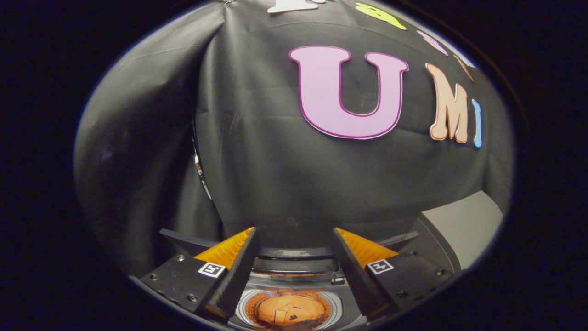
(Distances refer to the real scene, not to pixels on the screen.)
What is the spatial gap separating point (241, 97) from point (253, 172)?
0.21m

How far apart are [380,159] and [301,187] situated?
22.6 centimetres

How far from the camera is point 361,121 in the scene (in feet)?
1.02

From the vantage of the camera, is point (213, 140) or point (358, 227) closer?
point (213, 140)

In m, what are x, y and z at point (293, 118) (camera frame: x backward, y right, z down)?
(-0.323, -0.011, -0.138)

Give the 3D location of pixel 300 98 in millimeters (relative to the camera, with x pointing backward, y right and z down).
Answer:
(-301, 6, -188)

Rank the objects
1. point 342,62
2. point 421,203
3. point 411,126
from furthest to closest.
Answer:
point 421,203 > point 411,126 > point 342,62

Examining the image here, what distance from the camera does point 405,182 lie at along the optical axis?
1.215 ft

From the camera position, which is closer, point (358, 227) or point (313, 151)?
point (313, 151)

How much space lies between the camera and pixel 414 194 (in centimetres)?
38.6

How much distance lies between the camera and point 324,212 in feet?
1.35

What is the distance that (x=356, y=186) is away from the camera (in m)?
0.38

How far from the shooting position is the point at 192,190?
32.7 centimetres

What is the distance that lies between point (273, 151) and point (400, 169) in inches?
13.81

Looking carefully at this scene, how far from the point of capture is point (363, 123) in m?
0.31

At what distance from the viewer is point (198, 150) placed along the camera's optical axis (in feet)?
1.03

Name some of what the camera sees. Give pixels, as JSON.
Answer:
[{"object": "open washing machine", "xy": [294, 276]}]

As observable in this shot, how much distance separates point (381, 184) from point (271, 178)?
30.2 cm
